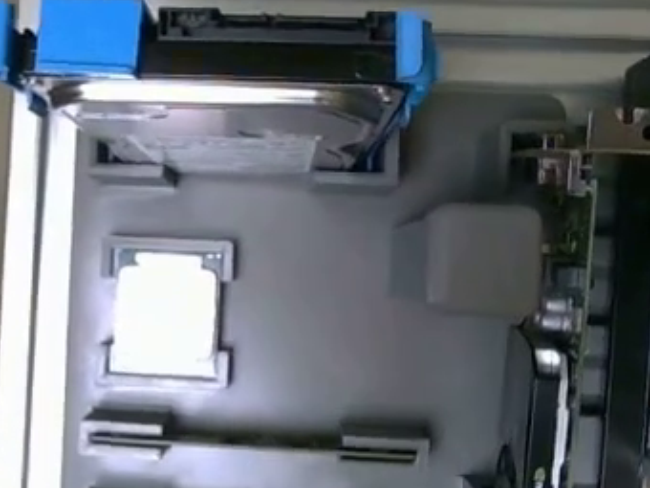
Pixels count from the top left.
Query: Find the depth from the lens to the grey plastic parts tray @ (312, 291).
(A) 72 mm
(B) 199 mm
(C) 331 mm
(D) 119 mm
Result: (C) 331 mm
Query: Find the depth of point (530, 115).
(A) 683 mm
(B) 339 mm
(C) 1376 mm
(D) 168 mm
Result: (B) 339 mm
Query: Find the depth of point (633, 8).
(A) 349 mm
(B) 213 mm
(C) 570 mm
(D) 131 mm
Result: (A) 349 mm
